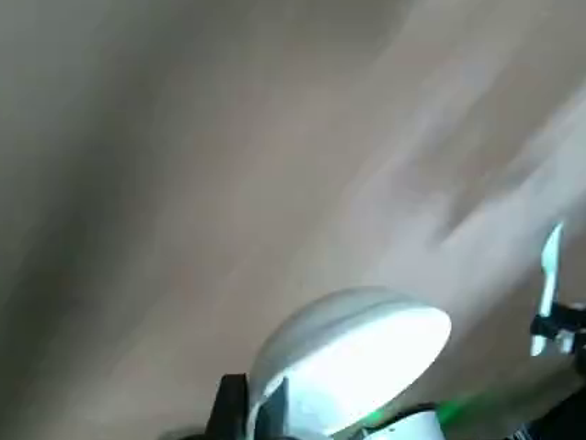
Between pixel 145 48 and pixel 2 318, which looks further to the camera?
pixel 2 318

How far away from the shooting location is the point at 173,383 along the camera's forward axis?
54.8 centimetres

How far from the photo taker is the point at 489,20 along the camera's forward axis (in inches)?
14.47

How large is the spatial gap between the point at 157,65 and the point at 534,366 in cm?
97.6

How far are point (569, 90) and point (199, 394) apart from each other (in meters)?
0.467

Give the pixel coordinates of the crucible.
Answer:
(358,345)

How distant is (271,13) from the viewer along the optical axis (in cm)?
30.2

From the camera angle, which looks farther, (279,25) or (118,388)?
(118,388)

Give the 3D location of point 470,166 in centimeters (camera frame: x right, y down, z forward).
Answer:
(15.5, -4.7, 47.7)

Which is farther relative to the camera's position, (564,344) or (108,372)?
(564,344)

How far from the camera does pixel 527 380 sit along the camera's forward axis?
108.0cm

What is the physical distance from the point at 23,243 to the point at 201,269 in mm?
136

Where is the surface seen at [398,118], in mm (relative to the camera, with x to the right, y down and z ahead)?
(77, -74, 400)

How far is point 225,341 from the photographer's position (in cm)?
52.9

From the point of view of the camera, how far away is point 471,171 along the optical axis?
0.485 metres

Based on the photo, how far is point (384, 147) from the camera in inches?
16.44

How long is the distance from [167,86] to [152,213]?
0.326ft

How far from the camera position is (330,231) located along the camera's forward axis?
46.7 cm
